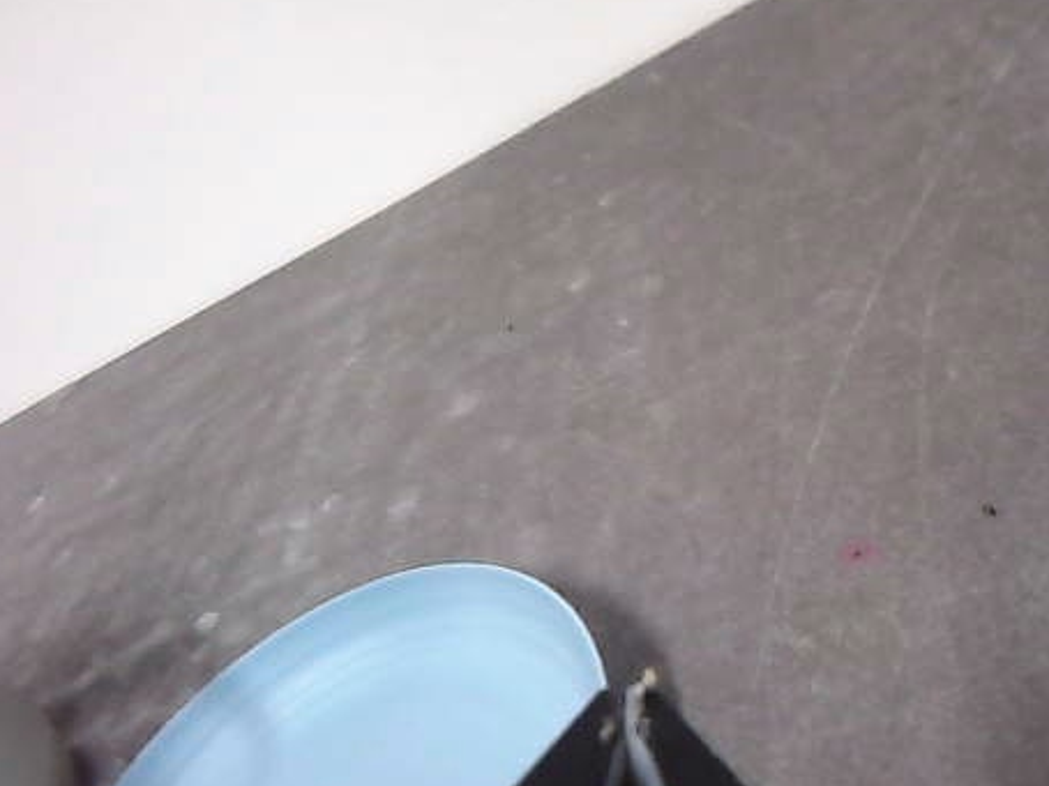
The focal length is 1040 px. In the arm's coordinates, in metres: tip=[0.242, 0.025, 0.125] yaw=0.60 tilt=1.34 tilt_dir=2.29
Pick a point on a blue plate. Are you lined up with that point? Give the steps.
Blue plate: at (374, 727)
Spot straight below the gripper: below the image
Error right in the image ≈ -0.141 m
Error up in the image ≈ 0.140 m
Image right, in the arm's axes = (cos(yaw), sin(yaw)) = (cos(0.60), sin(0.60)) = (0.825, 0.565)
Image up, in the arm's axes = (-sin(yaw), cos(yaw)) = (-0.565, 0.825)
Move = error right × image right + error up × image up = -0.141 × (0.825, 0.565) + 0.140 × (-0.565, 0.825) = (-0.195, 0.036) m
Target = tip + move = (0.242, 0.025) + (-0.195, 0.036) = (0.047, 0.061) m
Length of the move = √((-0.195)² + 0.036²) = 0.198 m
Lined up (within 0.02 m)? 0.198 ≥ 0.02, so no
